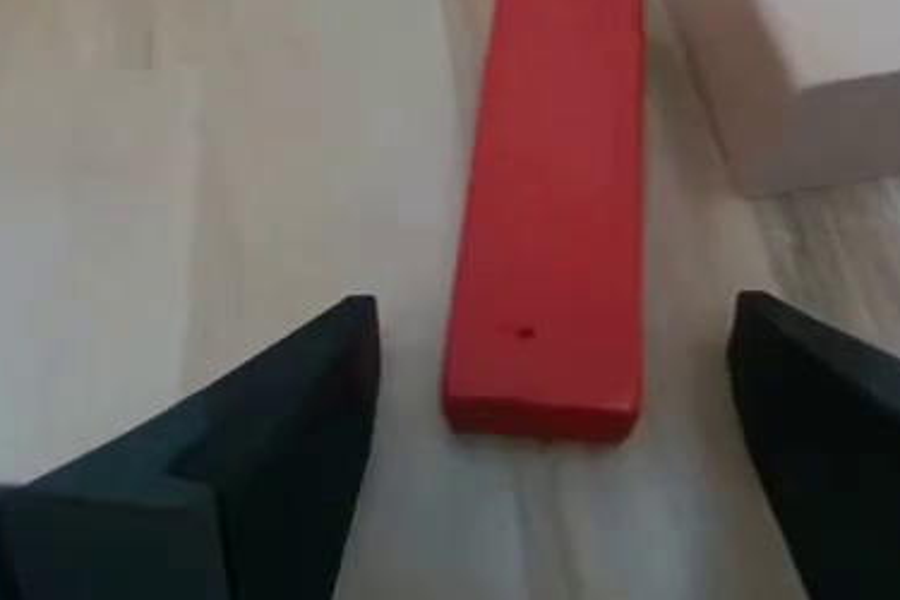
(1) I need to point straight at the small pale wood block seen at (829, 18). How much left/right, how much up/down in millimetres? Number only. Use signs: + is right and up.
Solution: (33, 43)
(2) how far r the fingers from the red block seen at (541, 363)
Measure in millimetres. Number only.
Solution: 21
